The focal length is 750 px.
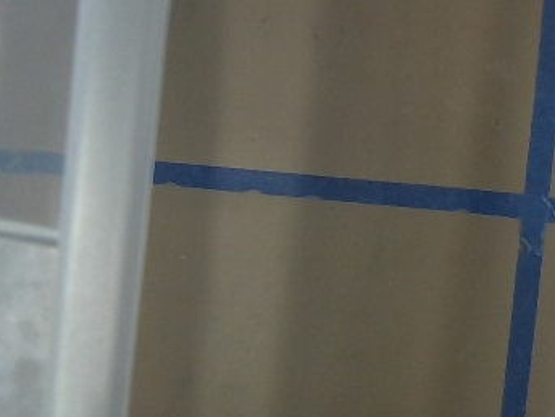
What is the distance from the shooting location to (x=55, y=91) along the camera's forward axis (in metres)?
0.324

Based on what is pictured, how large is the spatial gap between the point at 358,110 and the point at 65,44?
125 millimetres

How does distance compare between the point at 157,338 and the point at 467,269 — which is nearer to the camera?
the point at 467,269

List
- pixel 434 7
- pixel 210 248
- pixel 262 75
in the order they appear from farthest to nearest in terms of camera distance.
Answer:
pixel 210 248 > pixel 262 75 > pixel 434 7

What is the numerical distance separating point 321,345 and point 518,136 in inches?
4.71

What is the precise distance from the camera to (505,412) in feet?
1.011

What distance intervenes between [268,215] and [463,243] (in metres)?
0.081

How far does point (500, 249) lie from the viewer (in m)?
0.295

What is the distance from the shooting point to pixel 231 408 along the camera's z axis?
33.6cm

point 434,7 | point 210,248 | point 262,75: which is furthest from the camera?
point 210,248

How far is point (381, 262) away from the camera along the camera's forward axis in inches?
12.10

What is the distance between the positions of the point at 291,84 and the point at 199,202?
0.208 feet

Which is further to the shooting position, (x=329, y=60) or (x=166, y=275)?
(x=166, y=275)

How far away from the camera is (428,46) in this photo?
0.936 ft

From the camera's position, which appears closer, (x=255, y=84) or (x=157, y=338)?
(x=255, y=84)

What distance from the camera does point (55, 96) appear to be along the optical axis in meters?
0.324

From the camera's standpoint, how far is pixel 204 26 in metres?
0.304

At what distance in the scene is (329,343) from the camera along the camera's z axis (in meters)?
0.320

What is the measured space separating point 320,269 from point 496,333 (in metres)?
0.077

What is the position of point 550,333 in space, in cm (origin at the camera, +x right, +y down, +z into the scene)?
(11.1, 5.1, 29.7)

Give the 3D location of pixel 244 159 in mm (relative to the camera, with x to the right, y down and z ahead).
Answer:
(-13, -20, 312)

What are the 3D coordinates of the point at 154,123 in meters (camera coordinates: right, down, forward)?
(-0.051, -0.035, 0.316)

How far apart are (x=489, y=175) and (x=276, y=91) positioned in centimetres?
9.2
